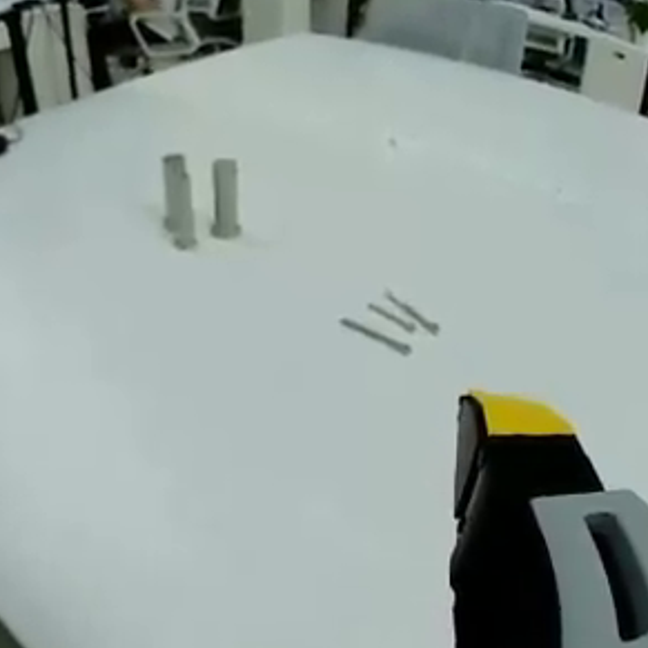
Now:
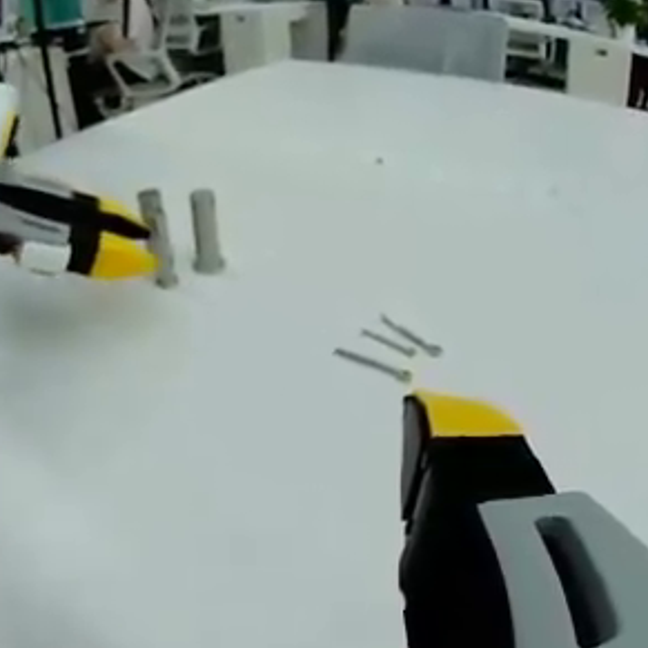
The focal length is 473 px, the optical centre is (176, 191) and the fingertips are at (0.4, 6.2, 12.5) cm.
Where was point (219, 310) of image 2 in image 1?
[235, 274]
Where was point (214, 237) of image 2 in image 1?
[234, 204]
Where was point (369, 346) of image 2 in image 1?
[374, 320]
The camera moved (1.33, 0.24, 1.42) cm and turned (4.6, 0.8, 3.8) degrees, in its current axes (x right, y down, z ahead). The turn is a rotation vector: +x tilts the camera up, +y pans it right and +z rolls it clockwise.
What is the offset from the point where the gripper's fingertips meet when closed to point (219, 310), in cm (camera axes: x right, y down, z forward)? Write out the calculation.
Match in image 1: (235, 274)
Lens distortion: small
Corrected for the turn = (235, 274) rotated by (-4.6, -0.8, -3.8) degrees = (236, 310)
Shift in x = 236 - 219 = 17 px
Pixels from centre = 236 - 176 = 60 px
Depth = (focal length * move right - pixels from centre * move ahead) / shift = (473 * 1.33 - 60 * 1.42) / 17 = (629.09 - 85.2) / 17 = 543.89 / 17 = 32.0 cm
Right of the camera ~ 3.0 cm
Down from the camera ~ 8.3 cm
From the fingertips = (right, down, depth) - fingertips = (3.0, 8.3, 32.0) - (0.4, 6.2, 12.5) = (2.6, 2.1, 19.5) cm
Between the fingers? no
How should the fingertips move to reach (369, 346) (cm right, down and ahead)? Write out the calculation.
Match in image 1: (374, 320)
Lens distortion: too large to triangulate
Estimated depth ~ 27.0 cm
Right of the camera ~ 12.2 cm
Down from the camera ~ 9.8 cm
From the fingertips = (right, down, depth) - fingertips = (12.2, 9.8, 27.0) - (0.4, 6.2, 12.5) = (11.8, 3.6, 14.5) cm
Between the fingers? no
